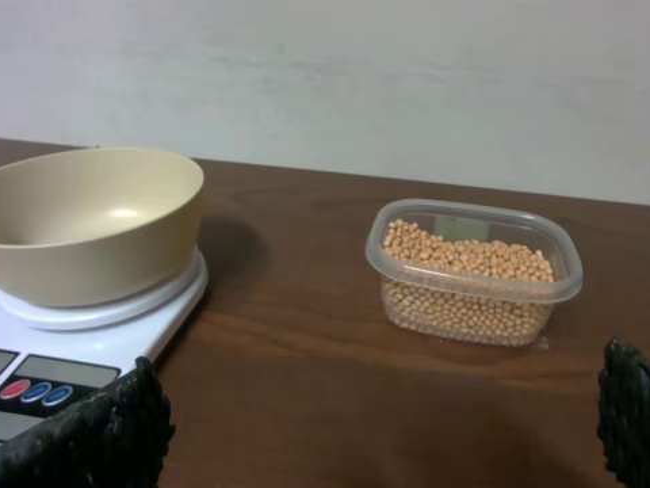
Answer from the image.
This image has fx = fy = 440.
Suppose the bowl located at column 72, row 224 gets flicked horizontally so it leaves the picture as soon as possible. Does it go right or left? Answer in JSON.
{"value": "left"}
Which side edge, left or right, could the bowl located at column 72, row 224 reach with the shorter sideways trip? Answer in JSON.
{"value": "left"}
